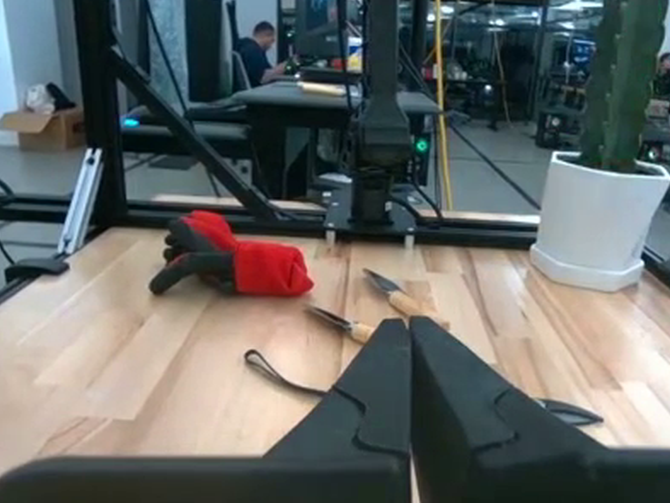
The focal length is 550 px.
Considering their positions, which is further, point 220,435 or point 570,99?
point 570,99

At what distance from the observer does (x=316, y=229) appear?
764mm

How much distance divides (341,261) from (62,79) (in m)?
6.194

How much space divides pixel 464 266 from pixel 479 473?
64.0 cm

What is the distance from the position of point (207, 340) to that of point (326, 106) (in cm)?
80.4

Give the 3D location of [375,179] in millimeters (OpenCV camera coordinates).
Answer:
(56, -96, 742)

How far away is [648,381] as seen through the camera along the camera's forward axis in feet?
1.487

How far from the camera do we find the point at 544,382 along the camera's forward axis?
44.4 cm

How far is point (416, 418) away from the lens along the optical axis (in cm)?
8.6

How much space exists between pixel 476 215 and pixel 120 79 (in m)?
0.557

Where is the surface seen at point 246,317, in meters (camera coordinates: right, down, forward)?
(-0.084, 0.063, 0.530)

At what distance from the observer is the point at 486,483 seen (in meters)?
0.060

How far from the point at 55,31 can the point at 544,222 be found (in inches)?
249.29

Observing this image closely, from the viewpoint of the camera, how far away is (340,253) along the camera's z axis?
71.3cm

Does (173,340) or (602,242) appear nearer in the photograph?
(173,340)

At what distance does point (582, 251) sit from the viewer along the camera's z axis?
624 millimetres

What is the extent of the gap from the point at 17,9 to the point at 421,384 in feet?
20.945

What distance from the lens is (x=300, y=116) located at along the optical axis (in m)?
1.200

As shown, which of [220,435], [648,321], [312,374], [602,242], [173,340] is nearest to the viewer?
[220,435]

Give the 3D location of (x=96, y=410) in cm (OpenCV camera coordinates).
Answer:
(-16.6, 11.0, 39.0)

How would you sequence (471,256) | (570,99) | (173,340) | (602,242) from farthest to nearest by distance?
1. (570,99)
2. (471,256)
3. (602,242)
4. (173,340)

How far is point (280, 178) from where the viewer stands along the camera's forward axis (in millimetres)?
1276

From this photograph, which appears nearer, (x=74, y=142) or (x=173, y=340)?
(x=173, y=340)
